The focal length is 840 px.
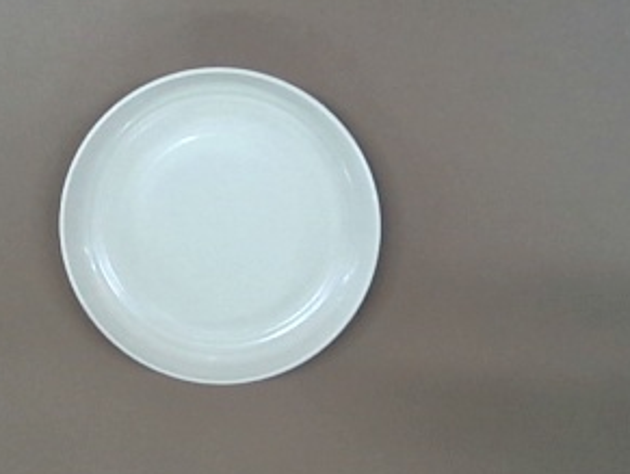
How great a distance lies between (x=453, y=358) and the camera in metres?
0.56

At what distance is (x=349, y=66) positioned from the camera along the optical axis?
525 millimetres

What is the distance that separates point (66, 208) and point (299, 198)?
14.6 centimetres

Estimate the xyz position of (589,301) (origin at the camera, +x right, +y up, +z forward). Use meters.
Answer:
(0.175, -0.041, 0.555)

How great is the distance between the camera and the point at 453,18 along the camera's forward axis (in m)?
0.52

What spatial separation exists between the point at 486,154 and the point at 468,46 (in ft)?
0.22

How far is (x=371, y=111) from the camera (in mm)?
530

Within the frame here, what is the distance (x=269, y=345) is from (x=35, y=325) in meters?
0.16

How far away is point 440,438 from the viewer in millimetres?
566

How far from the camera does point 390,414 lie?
562 millimetres

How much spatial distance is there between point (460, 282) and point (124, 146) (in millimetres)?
231

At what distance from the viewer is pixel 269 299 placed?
54.2cm

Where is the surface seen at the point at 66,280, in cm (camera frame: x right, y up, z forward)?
(-16.4, -2.9, 54.1)

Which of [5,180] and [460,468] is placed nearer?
[5,180]

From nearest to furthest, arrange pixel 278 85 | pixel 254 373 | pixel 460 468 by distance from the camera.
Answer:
1. pixel 278 85
2. pixel 254 373
3. pixel 460 468

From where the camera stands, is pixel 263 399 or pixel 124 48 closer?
pixel 124 48

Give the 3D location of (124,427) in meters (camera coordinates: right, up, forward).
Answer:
(-0.129, -0.128, 0.558)

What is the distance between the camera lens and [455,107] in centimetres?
53.2

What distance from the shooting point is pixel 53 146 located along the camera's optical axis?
0.53m

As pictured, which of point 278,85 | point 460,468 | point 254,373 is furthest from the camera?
point 460,468

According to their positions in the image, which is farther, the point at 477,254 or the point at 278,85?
the point at 477,254

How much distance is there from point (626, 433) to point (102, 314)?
1.146 ft

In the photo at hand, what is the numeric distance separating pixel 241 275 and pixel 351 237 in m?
0.07
